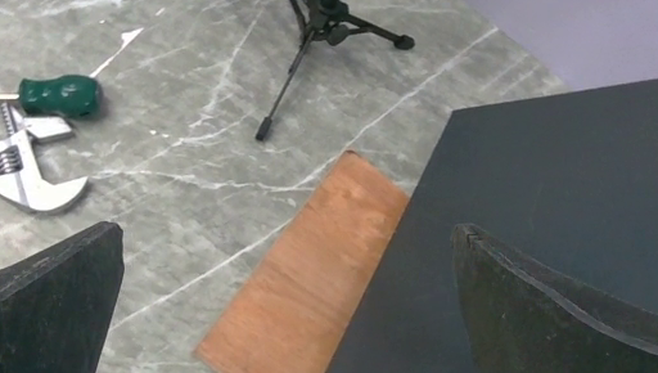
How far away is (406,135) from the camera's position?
54.8 centimetres

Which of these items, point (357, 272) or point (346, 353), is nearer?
point (346, 353)

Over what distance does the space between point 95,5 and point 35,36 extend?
2.29 inches

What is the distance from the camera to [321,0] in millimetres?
467

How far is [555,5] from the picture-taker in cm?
57.5

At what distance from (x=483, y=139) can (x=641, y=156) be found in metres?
0.135

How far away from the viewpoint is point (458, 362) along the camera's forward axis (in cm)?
36.0

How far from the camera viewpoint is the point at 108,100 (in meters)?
0.457

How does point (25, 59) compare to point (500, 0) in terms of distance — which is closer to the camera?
point (25, 59)

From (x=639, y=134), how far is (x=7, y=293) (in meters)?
0.394

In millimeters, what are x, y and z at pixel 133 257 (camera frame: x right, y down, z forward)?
(-153, 55, 431)

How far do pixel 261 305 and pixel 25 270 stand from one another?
0.348 m

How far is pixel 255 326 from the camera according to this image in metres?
0.437

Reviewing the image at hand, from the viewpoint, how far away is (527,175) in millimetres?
422

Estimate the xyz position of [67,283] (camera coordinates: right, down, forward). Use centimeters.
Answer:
(-5.4, 2.0, 11.4)

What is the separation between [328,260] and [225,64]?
199 millimetres

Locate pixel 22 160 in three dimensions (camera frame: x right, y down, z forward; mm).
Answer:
(-231, -20, 408)

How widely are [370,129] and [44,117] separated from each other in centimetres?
28.5

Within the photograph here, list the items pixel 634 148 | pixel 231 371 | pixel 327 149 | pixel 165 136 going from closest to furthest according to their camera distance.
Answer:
1. pixel 634 148
2. pixel 231 371
3. pixel 165 136
4. pixel 327 149

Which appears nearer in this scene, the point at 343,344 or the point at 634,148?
the point at 634,148

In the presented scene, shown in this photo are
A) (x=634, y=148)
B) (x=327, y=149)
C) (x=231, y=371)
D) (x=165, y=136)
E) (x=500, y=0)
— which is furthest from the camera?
(x=500, y=0)

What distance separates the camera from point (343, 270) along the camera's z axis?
47.4cm

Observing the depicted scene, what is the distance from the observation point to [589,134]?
1.340ft
